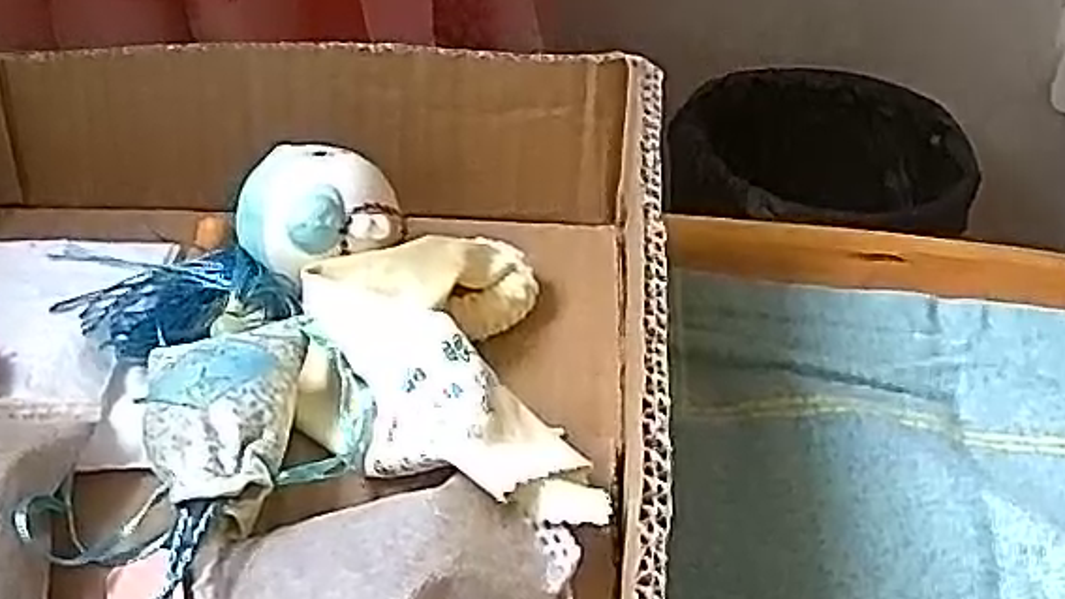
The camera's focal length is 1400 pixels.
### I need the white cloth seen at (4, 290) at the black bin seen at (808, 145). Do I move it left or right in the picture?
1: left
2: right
2

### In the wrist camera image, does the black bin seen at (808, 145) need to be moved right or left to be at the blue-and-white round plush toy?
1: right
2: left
2

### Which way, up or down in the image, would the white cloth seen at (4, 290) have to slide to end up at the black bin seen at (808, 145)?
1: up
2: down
1

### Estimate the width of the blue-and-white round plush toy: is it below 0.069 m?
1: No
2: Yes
2

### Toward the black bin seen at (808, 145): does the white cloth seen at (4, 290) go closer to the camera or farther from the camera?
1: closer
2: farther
2

